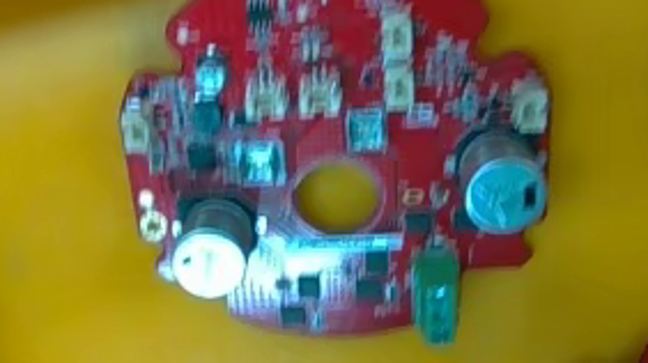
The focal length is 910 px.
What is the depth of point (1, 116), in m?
0.21
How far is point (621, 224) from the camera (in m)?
0.20
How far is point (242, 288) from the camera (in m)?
0.21
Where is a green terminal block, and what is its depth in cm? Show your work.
Location: (435, 281)
Endpoints: (435, 249), (435, 343)
Apparent span = 343 - 249 = 94 px
Actual span ≈ 2.1 cm
Distance = focal length * actual span / apparent span = 910 * 2.1 / 94 = 20.3 cm
